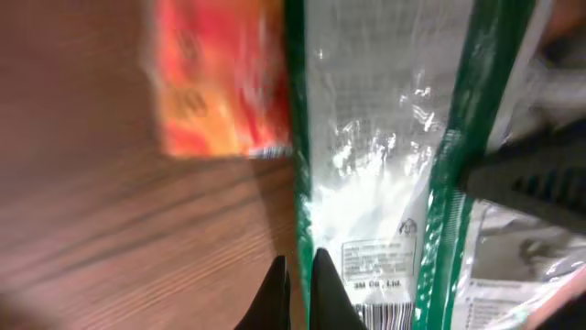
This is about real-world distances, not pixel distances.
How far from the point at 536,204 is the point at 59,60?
17.9 cm

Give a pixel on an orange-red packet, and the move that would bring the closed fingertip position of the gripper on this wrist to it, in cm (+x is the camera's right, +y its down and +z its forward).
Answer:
[215, 83], offset (-2.1, -5.7, -1.2)

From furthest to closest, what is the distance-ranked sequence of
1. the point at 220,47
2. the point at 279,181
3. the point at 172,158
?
the point at 279,181 → the point at 172,158 → the point at 220,47

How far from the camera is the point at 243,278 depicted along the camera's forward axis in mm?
141

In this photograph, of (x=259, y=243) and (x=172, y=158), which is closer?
(x=172, y=158)

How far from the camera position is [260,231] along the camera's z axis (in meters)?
0.136

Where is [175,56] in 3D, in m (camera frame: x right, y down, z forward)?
(-0.031, -0.029, 0.077)

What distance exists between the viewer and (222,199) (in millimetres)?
124

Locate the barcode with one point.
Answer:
[385,315]

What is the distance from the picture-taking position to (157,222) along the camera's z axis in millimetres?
116

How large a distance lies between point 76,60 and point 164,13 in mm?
38

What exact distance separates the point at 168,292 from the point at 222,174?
2.25 inches

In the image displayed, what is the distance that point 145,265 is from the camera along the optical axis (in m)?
0.119

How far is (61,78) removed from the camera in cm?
9.0

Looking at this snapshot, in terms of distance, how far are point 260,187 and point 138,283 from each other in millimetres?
63

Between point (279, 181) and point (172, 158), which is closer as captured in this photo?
point (172, 158)

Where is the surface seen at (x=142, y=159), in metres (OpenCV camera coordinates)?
(-0.055, -0.002, 0.107)

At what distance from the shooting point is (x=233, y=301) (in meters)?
0.143

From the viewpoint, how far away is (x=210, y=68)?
0.266 feet
